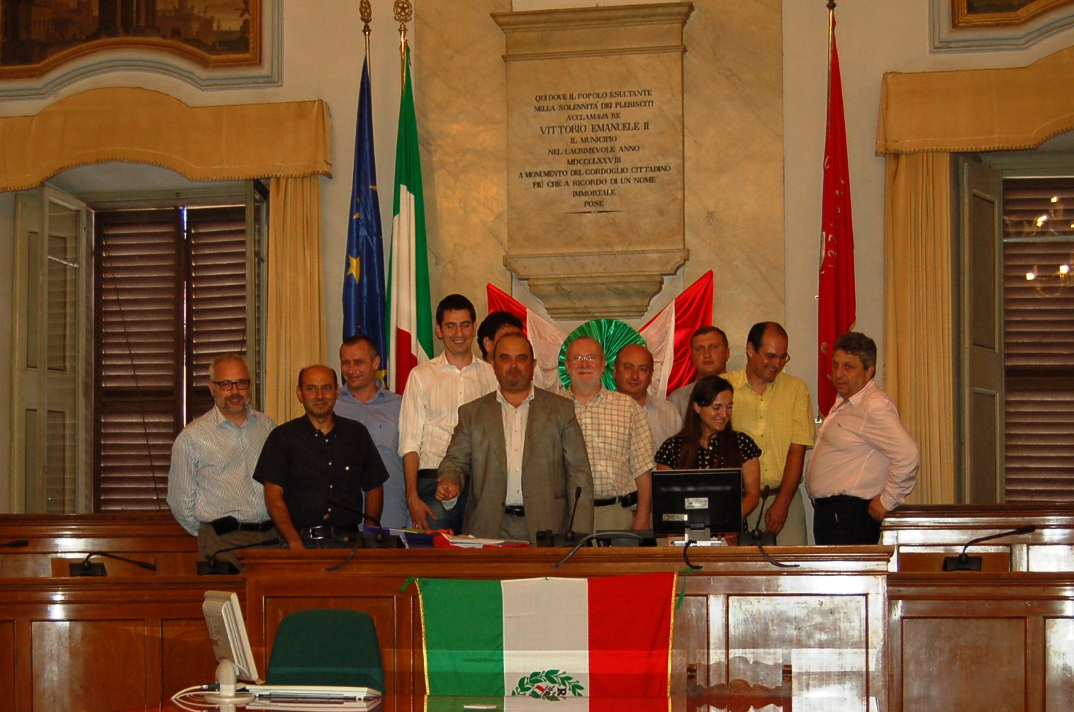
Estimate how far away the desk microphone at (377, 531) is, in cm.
466.0
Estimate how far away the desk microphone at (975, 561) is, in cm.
465.2
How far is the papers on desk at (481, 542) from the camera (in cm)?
458.6
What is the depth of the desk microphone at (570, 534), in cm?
461.3
